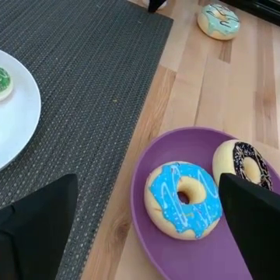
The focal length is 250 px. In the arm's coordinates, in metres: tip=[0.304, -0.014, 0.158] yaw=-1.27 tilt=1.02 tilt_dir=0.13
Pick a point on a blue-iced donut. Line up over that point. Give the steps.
Blue-iced donut: at (182, 199)
Spot straight below the gripper: (93, 263)
Gap right in the picture ≈ 0.085 m
Gap up in the picture ≈ 0.062 m
Picture right, in the arm's axes = (cos(yaw), sin(yaw)) = (cos(-1.27), sin(-1.27)) = (0.296, -0.955)
Picture up, in the arm's axes = (-sin(yaw), cos(yaw)) = (0.955, 0.296)
Move = gap right × picture right + gap up × picture up = 0.085 × (0.296, -0.955) + 0.062 × (0.955, 0.296) = (0.084, -0.063) m
New position = tip + move = (0.304, -0.014) + (0.084, -0.063) = (0.388, -0.077) m
Distance to move = √(0.084² + (-0.063)²) = 0.105 m
Already lined up (within 0.02 m)? 0.105 ≥ 0.02, so no
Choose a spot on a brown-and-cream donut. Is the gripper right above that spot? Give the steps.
Brown-and-cream donut: at (244, 164)
Spot straight below the gripper: (93, 263)
Gap right in the picture ≈ 0.148 m
Gap up in the picture ≈ 0.095 m
Picture right, in the arm's axes = (cos(yaw), sin(yaw)) = (cos(-1.27), sin(-1.27)) = (0.296, -0.955)
Picture up, in the arm's axes = (-sin(yaw), cos(yaw)) = (0.955, 0.296)
Move = gap right × picture right + gap up × picture up = 0.148 × (0.296, -0.955) + 0.095 × (0.955, 0.296) = (0.135, -0.113) m
New position = tip + move = (0.304, -0.014) + (0.135, -0.113) = (0.439, -0.127) m
Distance to move = √(0.135² + (-0.113)²) = 0.176 m
Lined up (within 0.02 m)? 0.176 ≥ 0.02, so no
